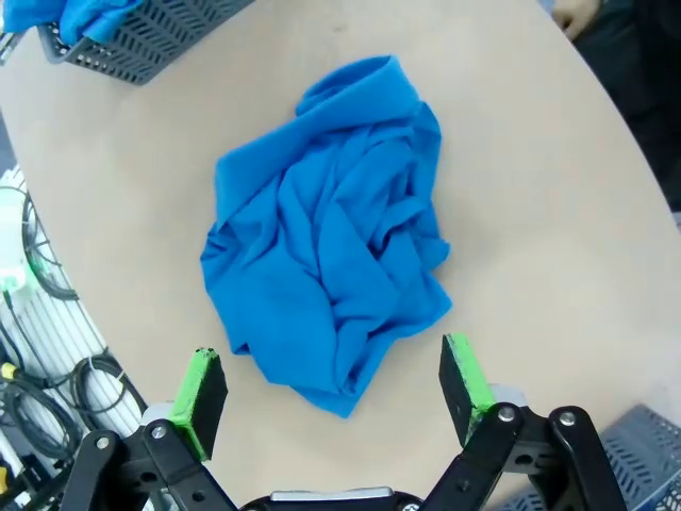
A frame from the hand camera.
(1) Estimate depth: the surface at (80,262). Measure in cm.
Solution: It's about 37.6 centimetres away.
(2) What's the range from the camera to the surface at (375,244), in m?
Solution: About 0.290 metres.
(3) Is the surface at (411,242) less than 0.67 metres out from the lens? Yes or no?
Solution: yes
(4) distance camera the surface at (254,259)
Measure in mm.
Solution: The surface at (254,259) sits about 302 millimetres away.
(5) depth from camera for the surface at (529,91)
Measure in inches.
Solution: Somewhere near 12.0 inches.
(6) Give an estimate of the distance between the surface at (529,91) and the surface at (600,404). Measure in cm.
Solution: Just about 32.6 centimetres.
